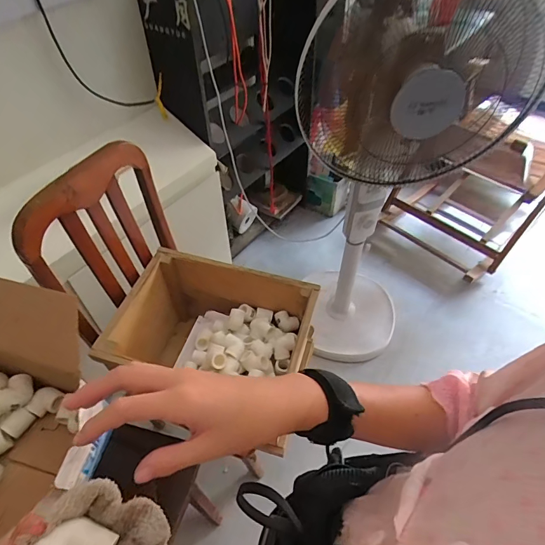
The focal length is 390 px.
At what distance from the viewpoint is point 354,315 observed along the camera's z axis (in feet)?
5.21

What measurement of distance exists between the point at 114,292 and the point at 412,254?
4.657 feet

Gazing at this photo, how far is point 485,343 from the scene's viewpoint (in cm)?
156.5

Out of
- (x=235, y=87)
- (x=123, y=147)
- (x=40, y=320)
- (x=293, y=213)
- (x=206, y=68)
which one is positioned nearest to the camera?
(x=40, y=320)

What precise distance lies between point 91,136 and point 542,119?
2.05 metres

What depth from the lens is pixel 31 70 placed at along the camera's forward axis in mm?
900

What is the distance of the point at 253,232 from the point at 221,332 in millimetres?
1029

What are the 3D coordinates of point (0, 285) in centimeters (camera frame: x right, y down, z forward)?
(-39.9, 1.9, 55.9)

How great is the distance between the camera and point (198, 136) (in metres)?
1.30

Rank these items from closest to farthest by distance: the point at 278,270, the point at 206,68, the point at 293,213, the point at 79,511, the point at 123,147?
the point at 79,511 → the point at 123,147 → the point at 206,68 → the point at 278,270 → the point at 293,213

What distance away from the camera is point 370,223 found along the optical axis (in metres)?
1.20

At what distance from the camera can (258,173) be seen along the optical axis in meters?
1.75

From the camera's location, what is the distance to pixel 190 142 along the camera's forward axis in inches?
49.68

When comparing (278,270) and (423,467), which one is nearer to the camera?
(423,467)

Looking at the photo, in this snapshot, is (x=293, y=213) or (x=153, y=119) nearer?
(x=153, y=119)

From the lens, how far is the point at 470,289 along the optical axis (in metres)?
1.62

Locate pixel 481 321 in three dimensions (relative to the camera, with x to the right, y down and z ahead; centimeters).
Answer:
(85.4, 20.3, 160.1)

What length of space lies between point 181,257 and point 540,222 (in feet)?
5.27

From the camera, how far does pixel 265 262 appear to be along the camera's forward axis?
185.0cm

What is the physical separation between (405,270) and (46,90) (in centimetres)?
149.8

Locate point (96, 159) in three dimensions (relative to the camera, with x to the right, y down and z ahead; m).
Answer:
(-0.316, -0.202, 0.696)

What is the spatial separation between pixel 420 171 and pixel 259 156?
0.89 meters

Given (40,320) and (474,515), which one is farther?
(40,320)
